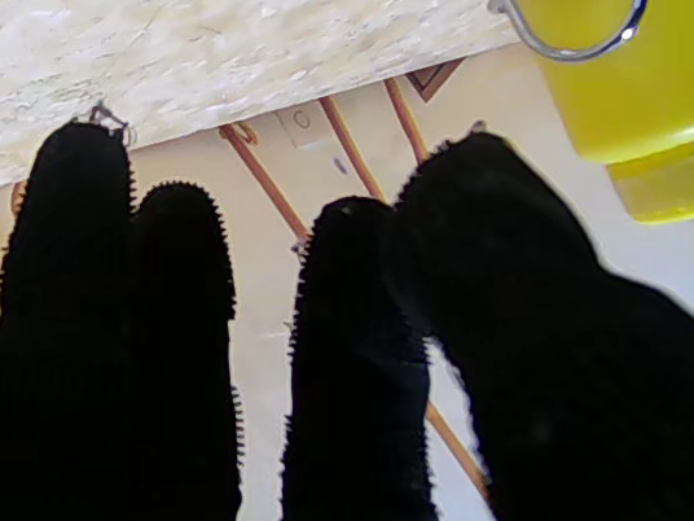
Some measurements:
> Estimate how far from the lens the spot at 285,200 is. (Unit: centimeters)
Close to 51.6 centimeters.
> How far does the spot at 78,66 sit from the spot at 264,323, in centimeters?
It comes to 22.9 centimeters.
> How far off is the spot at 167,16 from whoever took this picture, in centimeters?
Approximately 27.2 centimeters.
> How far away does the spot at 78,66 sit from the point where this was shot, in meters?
Depth: 0.276 meters.
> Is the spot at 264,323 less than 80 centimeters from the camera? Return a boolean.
True
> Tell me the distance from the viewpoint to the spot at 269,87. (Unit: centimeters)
Estimated at 44.7 centimeters.
